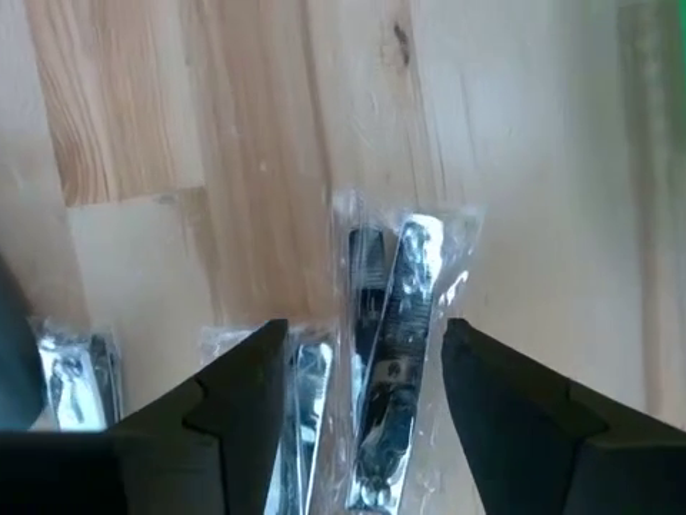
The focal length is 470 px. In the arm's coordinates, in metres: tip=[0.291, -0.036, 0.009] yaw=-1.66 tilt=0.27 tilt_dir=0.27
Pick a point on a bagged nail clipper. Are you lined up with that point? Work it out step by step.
Bagged nail clipper: at (82, 359)
Where the gripper would land: (366, 318)
Offset right in the image ≈ -0.076 m
Offset up in the image ≈ -0.011 m
Image right, in the arm's axes = (cos(yaw), sin(yaw)) = (cos(-1.66), sin(-1.66)) = (-0.089, -0.996)
Image up, in the arm's axes = (-sin(yaw), cos(yaw)) = (0.996, -0.089)
Move = offset right × image right + offset up × image up = -0.076 × (-0.089, -0.996) + (-0.011) × (0.996, -0.089) = (-0.004, 0.077) m
Goal = tip + move = (0.291, -0.036) + (-0.004, 0.077) = (0.287, 0.041) m
Length of the move = √((-0.004)² + 0.077²) = 0.077 m
Lined up (within 0.02 m)? 0.077 ≥ 0.02, so no
